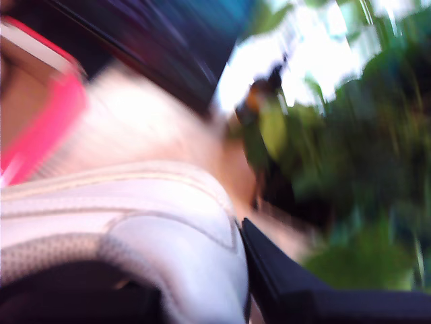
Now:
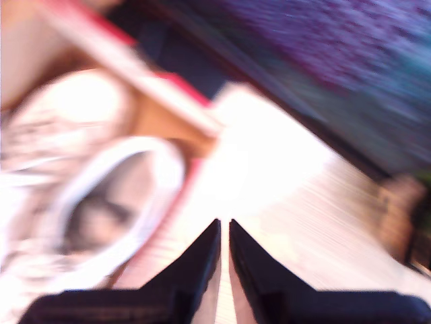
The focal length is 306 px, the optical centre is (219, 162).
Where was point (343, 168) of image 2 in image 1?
[204, 139]
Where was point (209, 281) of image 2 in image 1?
on the gripper
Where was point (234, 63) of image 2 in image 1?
[90, 32]
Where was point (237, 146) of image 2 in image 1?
[115, 119]
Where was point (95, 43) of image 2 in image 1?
out of view
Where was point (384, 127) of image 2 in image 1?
[182, 62]
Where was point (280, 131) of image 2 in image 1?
[153, 111]
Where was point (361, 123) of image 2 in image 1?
[171, 64]
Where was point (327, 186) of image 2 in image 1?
[191, 152]
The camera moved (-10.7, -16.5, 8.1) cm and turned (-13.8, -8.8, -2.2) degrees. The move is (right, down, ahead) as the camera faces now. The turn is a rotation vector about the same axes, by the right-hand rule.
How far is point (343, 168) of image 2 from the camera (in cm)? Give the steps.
Same point in image 1: (204, 139)
Lens distortion: small
Without the rotation = (204, 139) rotated by (13.8, 8.8, 2.2) degrees = (254, 62)
Shift in y = 62 - 168 = -106 px
Pixels from centre = 62 - 162 = -100 px
Depth = (focal length * move down - pixels from centre * move ahead) / shift = (306 * (-16.5) - (-100) * 8.1) / (-106) = (-5049 - (-810)) / (-106) = -4239 / (-106) = 40.0 cm
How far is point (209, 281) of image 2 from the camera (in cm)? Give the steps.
Same point in image 1: it moves with the camera, so can't triangulate
Estimated depth ~ 9.2 cm
